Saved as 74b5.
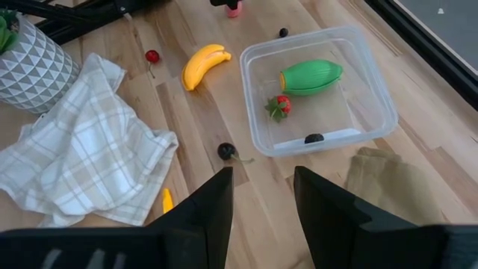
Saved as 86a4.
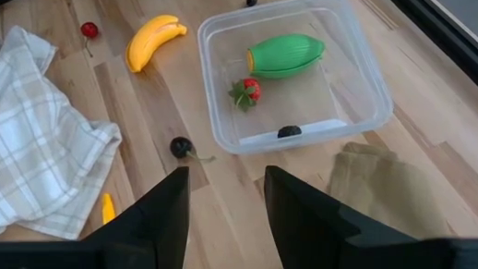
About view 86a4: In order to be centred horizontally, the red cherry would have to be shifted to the right.
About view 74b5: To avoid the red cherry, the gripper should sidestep right.
